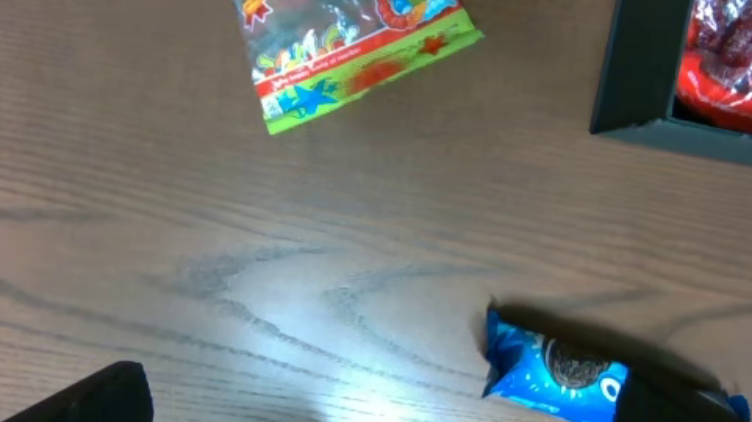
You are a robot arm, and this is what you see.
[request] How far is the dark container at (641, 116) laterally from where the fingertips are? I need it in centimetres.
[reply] Right by 13.9 centimetres
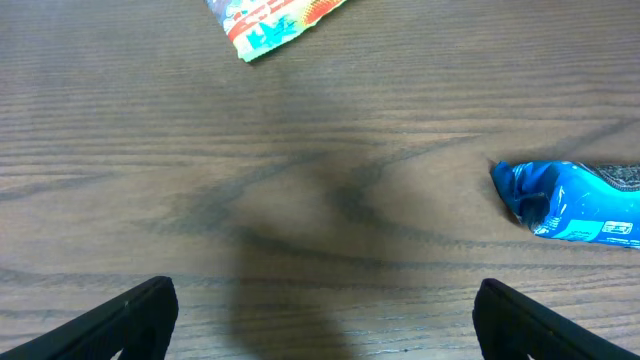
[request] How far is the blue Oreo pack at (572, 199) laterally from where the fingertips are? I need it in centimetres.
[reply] Right by 12.8 centimetres
